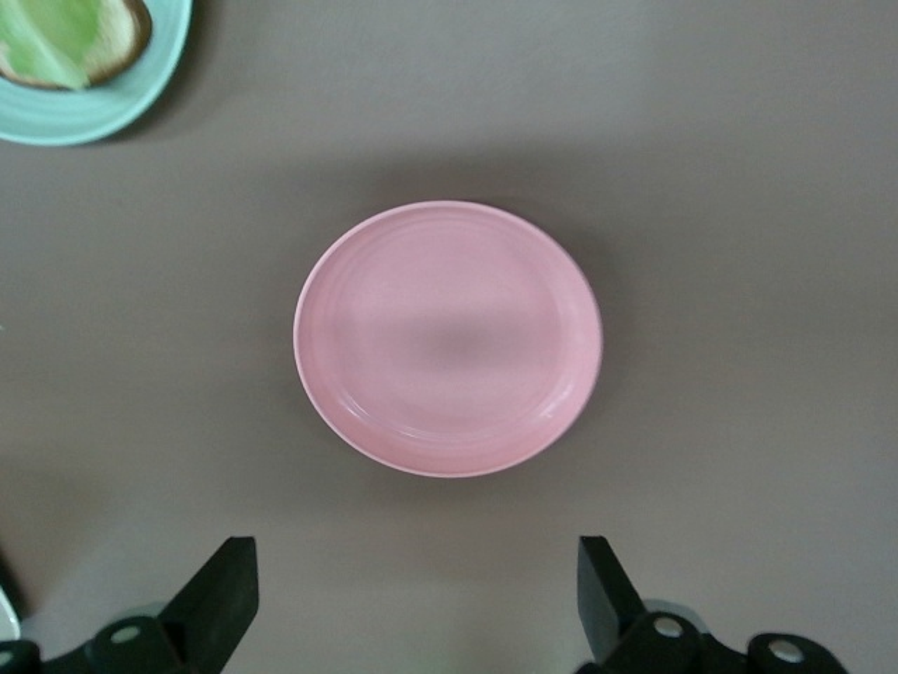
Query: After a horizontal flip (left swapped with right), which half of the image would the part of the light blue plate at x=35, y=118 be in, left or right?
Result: right
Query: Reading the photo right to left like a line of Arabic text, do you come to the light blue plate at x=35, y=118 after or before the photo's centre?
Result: after
